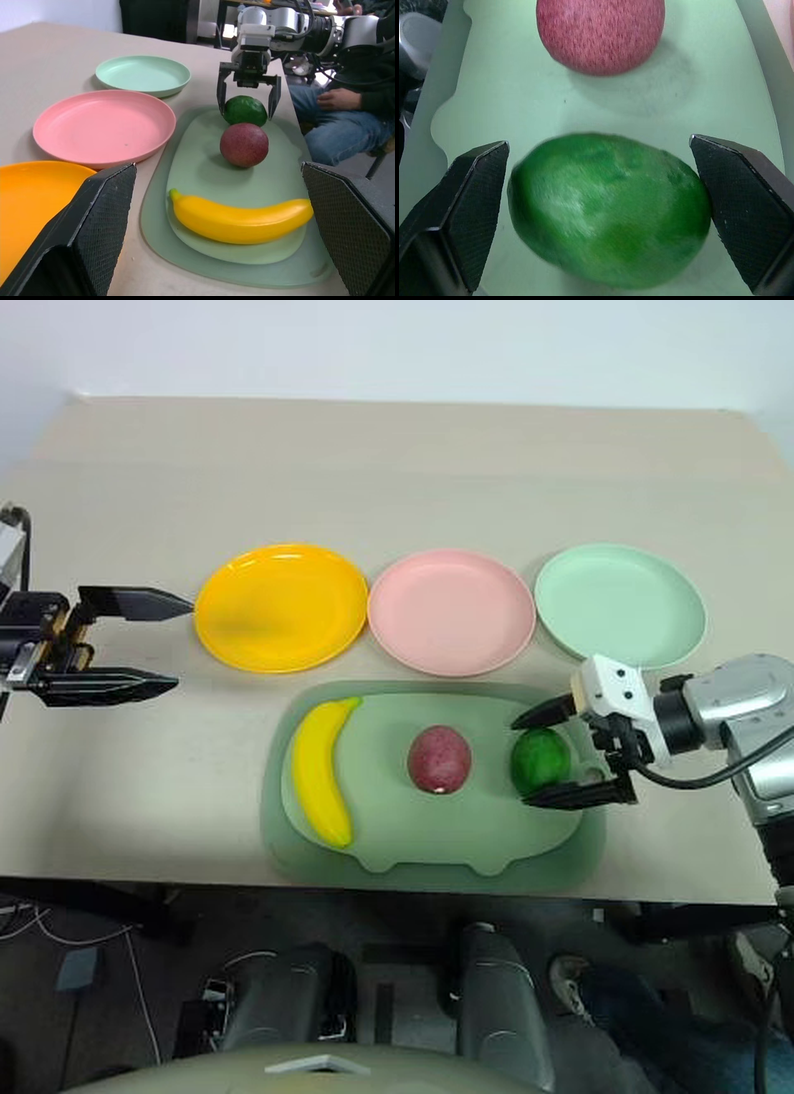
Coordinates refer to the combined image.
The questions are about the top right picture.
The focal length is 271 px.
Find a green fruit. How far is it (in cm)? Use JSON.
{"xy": [608, 207], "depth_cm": 7.1}
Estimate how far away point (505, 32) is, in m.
0.187
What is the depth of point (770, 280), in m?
0.064
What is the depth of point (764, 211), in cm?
6.4
